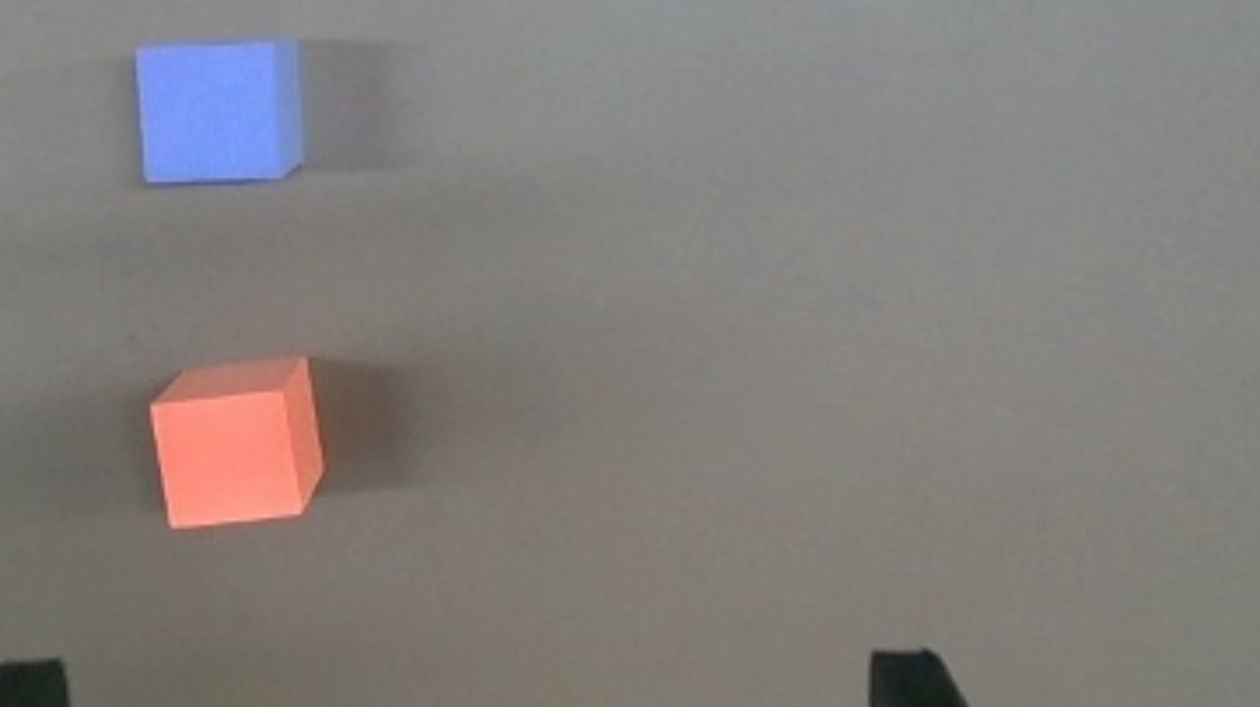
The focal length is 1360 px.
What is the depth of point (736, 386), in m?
0.68
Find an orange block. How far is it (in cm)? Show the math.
Pixel: (239, 425)
Edge pixels: (158, 453), (315, 433)
Span in the image = sqrt((315 - 158)^2 + (453 - 433)^2) = 158 px
Physical span: about 7.1 cm
Distance from the camera = focal length * physical span / span in the image = 1360 * 7.1 / 158 = 61.1 cm
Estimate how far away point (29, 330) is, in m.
0.68
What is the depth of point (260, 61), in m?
0.59
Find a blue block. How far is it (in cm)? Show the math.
Pixel: (222, 106)
Edge pixels: (217, 42), (223, 178)
Span in the image = sqrt((223 - 217)^2 + (178 - 42)^2) = 136 px
Physical span: about 6.0 cm
Distance from the camera = focal length * physical span / span in the image = 1360 * 6.0 / 136 = 60.0 cm
